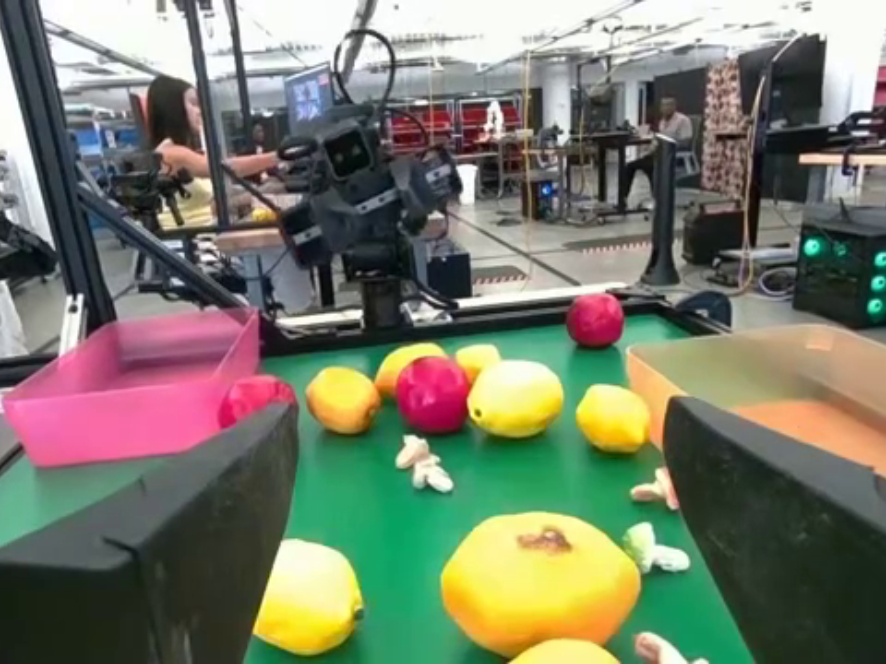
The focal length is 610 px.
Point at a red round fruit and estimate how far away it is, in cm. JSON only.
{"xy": [432, 380], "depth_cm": 52.1}
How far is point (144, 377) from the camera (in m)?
0.709
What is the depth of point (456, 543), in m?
0.384
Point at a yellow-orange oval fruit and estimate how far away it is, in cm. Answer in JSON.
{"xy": [538, 574], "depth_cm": 27.0}
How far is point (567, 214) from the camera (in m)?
4.866
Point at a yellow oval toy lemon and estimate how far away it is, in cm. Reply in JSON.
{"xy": [517, 393], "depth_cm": 49.0}
